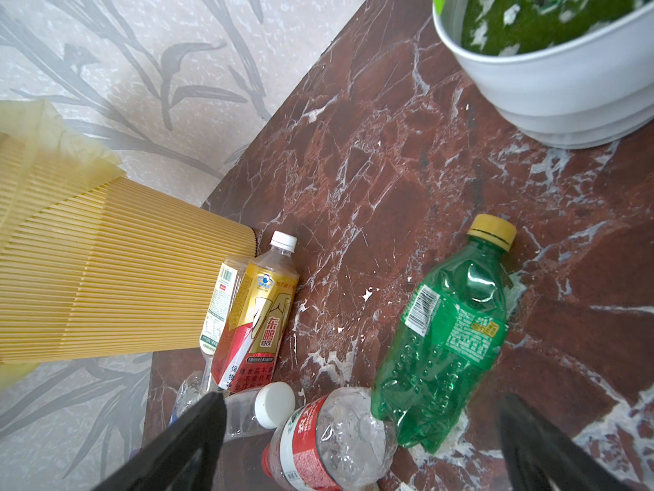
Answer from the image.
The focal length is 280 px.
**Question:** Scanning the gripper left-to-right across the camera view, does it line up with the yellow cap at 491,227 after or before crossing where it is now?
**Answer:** After

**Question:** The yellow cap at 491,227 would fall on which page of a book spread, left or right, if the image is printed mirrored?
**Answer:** Left

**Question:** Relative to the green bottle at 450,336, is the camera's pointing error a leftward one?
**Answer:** Yes

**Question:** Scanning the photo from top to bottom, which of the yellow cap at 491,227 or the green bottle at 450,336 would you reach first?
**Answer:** The yellow cap

